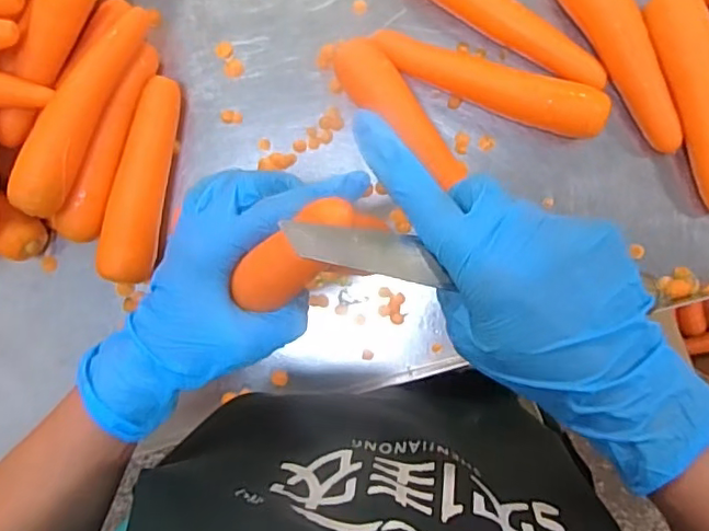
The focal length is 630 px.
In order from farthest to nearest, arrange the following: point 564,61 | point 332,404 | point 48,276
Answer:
1. point 48,276
2. point 564,61
3. point 332,404

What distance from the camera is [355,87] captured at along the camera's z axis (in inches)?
19.60

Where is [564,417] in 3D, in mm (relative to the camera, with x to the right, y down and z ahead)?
(93, 67, 279)

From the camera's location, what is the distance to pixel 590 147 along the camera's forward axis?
1.696ft

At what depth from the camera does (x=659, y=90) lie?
0.479m

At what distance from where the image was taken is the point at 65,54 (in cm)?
50.7

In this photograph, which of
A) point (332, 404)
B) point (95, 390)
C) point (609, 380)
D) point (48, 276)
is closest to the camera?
point (609, 380)

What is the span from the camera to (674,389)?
0.874 feet

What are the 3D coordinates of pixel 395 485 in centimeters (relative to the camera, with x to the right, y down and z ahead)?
(2.2, 11.8, 33.8)

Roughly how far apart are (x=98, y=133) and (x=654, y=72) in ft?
1.450

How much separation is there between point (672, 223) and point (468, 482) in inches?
11.65

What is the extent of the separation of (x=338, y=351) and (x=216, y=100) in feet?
0.798

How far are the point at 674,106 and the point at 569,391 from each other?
0.319m

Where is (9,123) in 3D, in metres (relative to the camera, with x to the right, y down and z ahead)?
(-0.289, -0.119, 0.526)

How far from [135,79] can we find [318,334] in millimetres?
265

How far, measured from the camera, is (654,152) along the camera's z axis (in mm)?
510

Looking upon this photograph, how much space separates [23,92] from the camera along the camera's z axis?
1.659ft

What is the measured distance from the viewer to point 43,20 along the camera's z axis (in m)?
0.487

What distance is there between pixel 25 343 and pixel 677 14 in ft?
2.014

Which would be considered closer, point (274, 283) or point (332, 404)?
point (274, 283)

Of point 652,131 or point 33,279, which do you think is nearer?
point 652,131

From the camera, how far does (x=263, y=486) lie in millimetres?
333

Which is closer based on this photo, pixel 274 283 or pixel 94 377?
pixel 274 283
